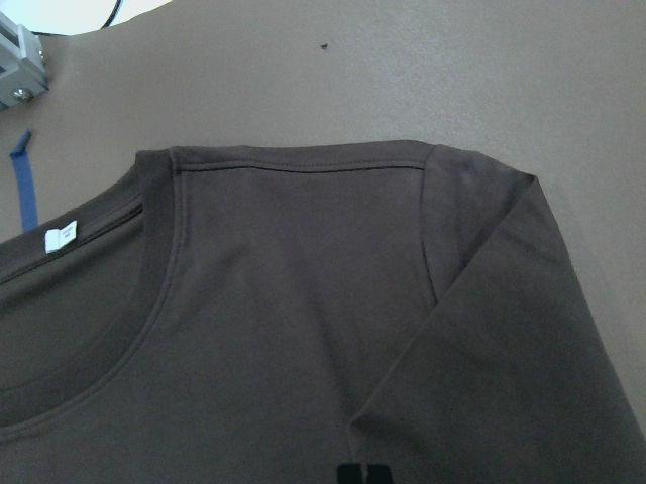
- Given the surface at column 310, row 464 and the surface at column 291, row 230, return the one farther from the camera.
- I think the surface at column 291, row 230.
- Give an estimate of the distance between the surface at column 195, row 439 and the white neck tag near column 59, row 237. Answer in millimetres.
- 129 mm or so.
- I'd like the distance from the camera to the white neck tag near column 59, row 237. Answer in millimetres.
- The depth is 246 mm.
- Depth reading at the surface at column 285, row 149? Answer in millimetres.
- The depth is 237 mm.
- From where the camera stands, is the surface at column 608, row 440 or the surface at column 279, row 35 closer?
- It looks like the surface at column 608, row 440 is nearer.
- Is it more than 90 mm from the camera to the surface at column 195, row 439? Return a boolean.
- true
